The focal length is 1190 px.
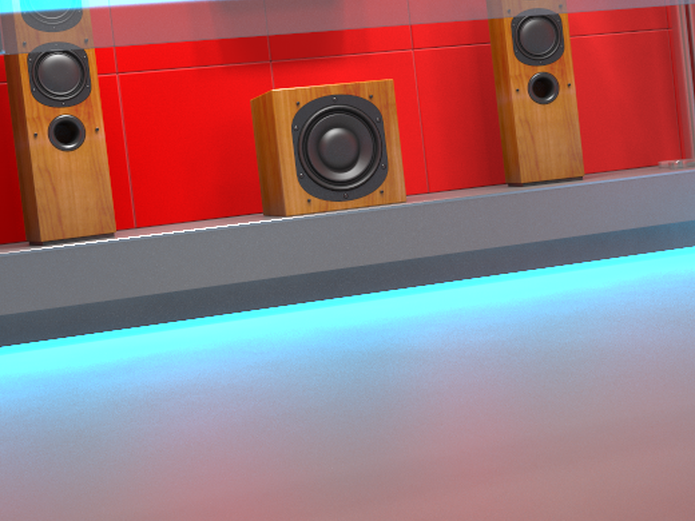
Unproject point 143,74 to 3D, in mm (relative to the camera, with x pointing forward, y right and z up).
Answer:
(3834, -655, 601)

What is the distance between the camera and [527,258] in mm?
3563

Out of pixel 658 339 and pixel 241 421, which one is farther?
pixel 658 339

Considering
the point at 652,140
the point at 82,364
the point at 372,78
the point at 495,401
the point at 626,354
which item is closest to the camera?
the point at 495,401

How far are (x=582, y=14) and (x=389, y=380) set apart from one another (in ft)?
8.41

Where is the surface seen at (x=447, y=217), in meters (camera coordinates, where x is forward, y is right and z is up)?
(3.28, 0.28, 0.12)

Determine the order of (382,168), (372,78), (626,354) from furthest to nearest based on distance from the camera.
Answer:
(372,78), (382,168), (626,354)

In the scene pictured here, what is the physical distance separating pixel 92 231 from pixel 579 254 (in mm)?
1443

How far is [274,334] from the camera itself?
9.15ft

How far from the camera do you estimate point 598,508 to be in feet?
3.88

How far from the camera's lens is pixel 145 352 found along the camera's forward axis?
275 centimetres

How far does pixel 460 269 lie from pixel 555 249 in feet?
1.03

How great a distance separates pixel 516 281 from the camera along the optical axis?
3312 millimetres

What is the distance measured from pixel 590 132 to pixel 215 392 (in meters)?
2.49

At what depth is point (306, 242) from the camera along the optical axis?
10.5 feet

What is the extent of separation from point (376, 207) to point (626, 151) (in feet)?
4.70

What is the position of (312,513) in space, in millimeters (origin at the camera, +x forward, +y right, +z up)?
(1292, -37, -272)

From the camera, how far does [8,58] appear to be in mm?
3330

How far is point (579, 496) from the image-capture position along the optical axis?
1.23m

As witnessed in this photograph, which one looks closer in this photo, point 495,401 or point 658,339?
point 495,401

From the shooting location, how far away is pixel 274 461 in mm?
1548

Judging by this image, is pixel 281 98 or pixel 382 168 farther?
pixel 382 168

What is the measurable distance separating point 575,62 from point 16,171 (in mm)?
1958
